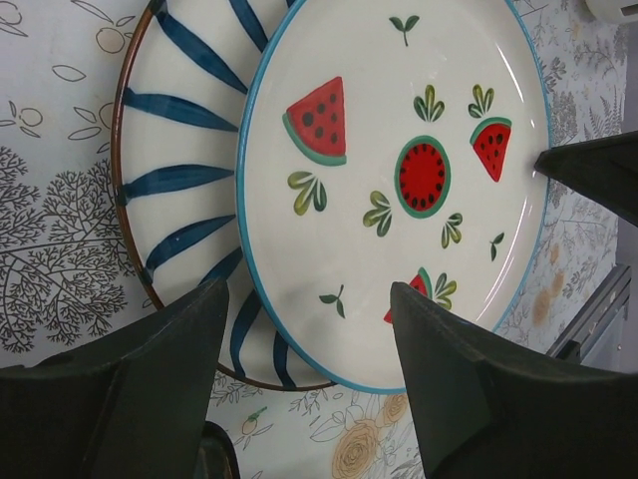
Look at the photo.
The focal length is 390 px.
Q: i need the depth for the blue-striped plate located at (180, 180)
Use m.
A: Roughly 0.131 m.
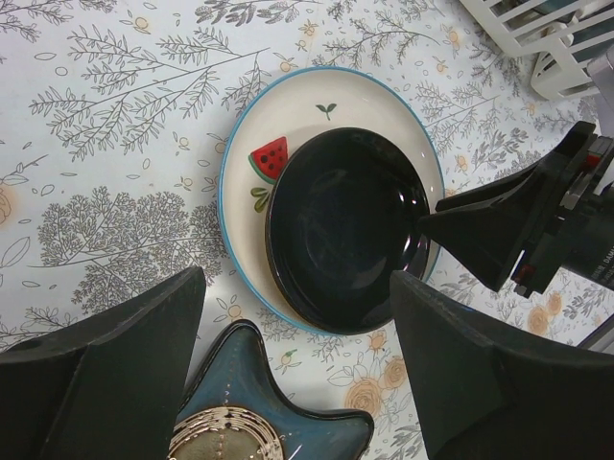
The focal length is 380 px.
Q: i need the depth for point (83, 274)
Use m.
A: Roughly 0.233 m.
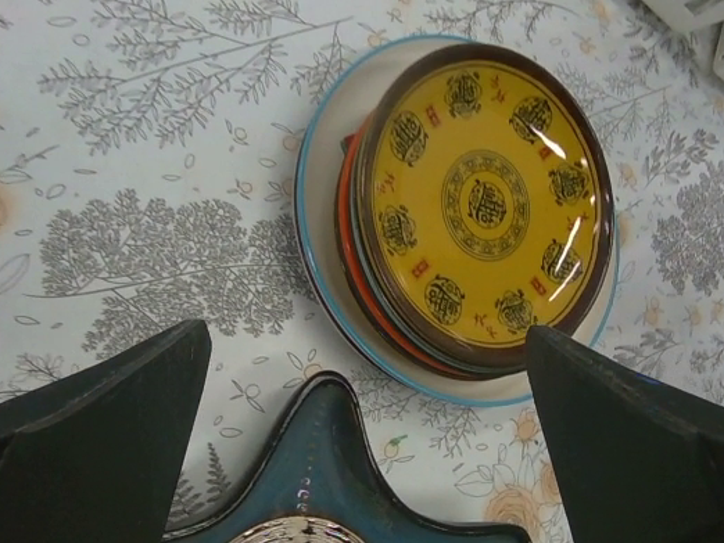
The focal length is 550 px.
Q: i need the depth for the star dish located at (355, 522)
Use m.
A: Roughly 0.253 m.
